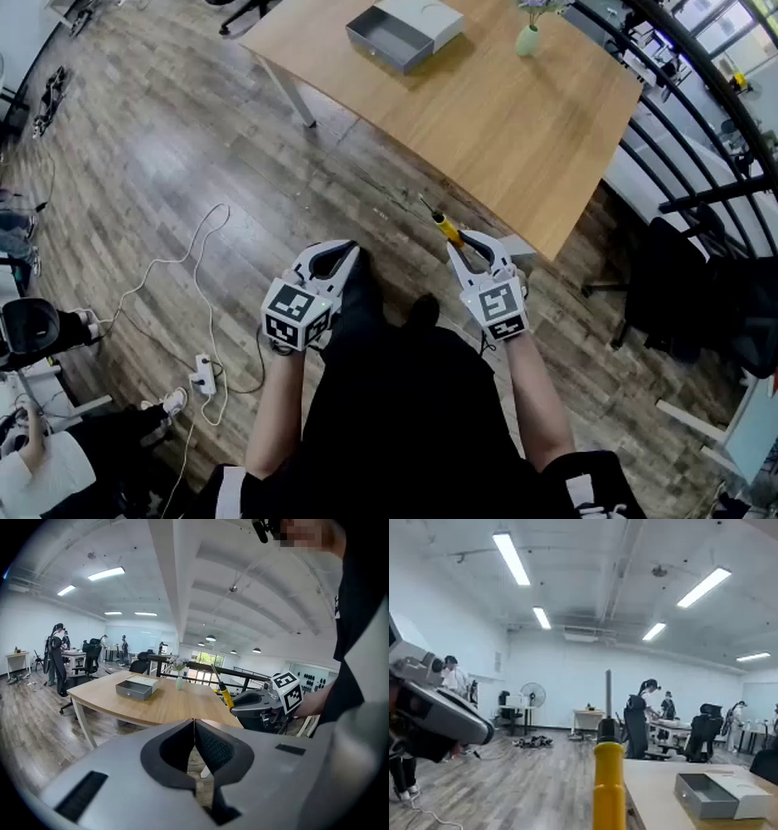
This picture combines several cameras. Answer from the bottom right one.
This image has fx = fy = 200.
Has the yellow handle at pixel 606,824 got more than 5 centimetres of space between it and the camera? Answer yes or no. Yes.
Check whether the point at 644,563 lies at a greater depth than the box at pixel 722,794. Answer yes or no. Yes.
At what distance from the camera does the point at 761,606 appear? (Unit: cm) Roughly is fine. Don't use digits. Three hundred seventy-two centimetres.
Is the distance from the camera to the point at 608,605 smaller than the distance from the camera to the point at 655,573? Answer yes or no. No.
